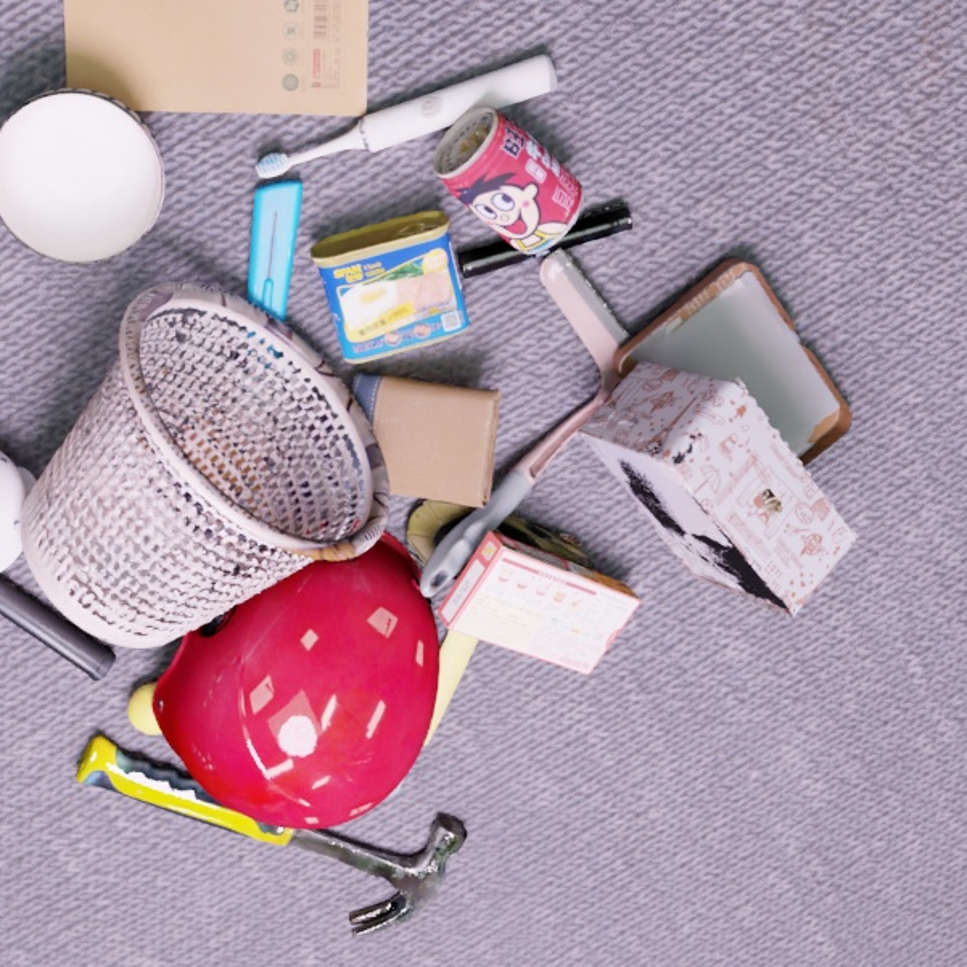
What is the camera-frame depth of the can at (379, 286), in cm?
106.9
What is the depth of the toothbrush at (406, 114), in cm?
104.4
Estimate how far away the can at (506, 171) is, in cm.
103.8
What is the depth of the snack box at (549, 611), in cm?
113.1
